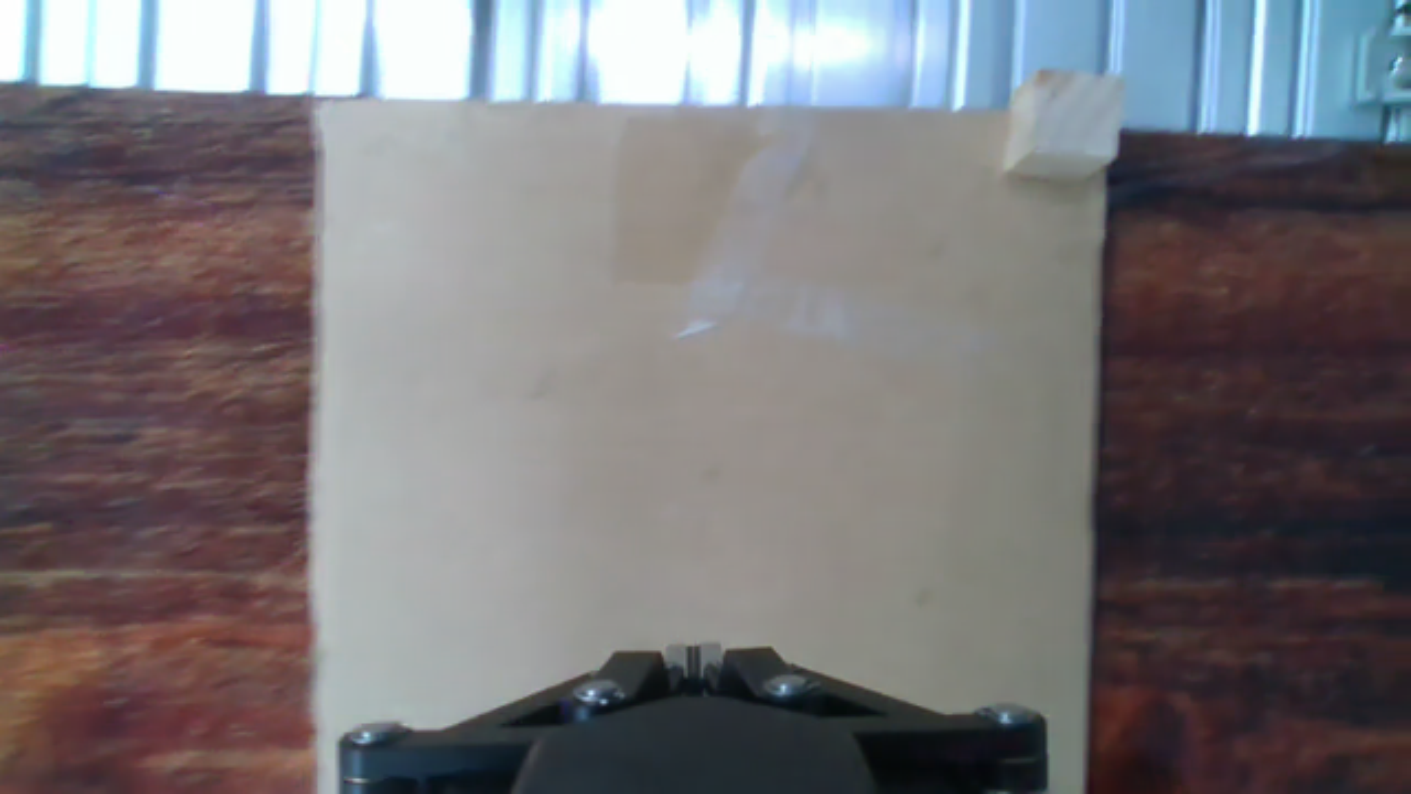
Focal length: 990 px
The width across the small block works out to 1.4in.
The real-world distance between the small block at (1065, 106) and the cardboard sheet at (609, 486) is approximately 8.2in.
